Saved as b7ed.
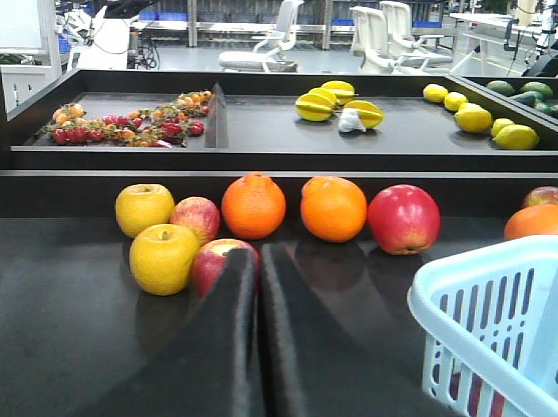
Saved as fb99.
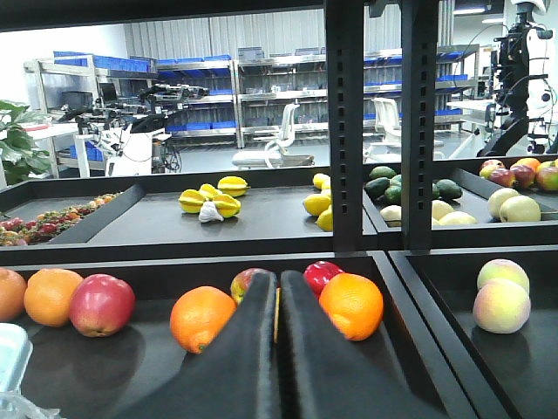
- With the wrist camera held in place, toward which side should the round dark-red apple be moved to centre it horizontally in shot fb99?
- right
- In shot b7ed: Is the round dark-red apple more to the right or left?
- right
